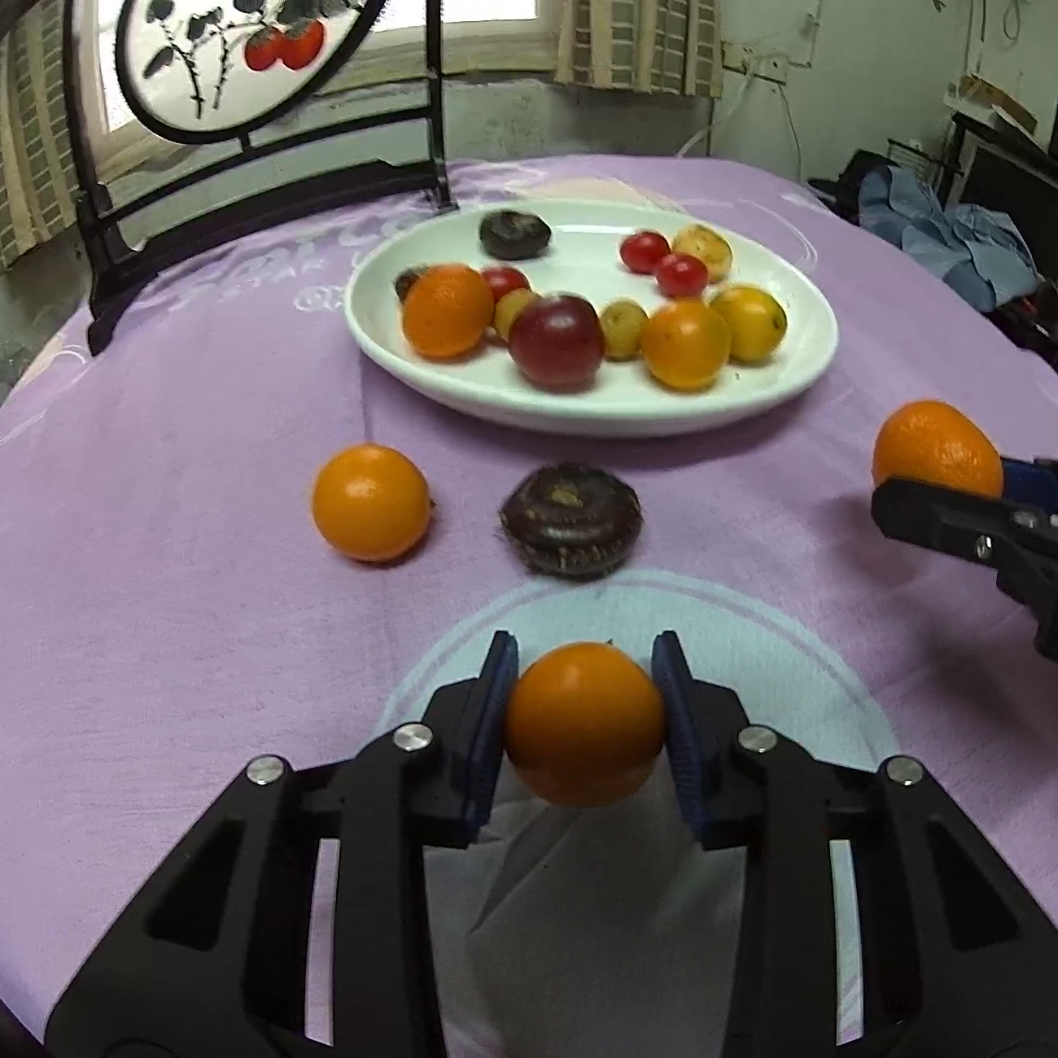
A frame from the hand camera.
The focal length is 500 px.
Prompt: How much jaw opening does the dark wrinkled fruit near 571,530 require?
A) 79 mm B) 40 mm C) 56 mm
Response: B)

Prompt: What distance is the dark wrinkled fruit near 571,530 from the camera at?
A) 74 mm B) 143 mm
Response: B)

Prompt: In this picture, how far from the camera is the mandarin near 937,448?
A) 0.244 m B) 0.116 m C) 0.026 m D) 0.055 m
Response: B)

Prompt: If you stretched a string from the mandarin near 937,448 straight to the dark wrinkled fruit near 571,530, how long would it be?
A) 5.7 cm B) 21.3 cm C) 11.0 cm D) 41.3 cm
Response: C)

